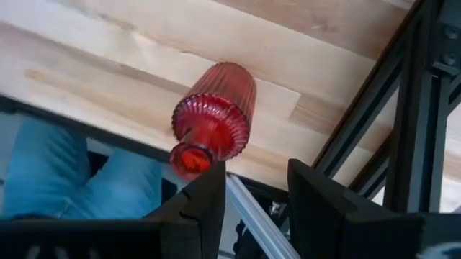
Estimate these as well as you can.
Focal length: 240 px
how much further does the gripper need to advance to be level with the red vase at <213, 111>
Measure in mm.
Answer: 63 mm
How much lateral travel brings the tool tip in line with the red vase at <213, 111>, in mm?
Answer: 25 mm to the left
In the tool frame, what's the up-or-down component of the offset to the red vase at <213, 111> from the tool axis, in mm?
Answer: 10 mm up
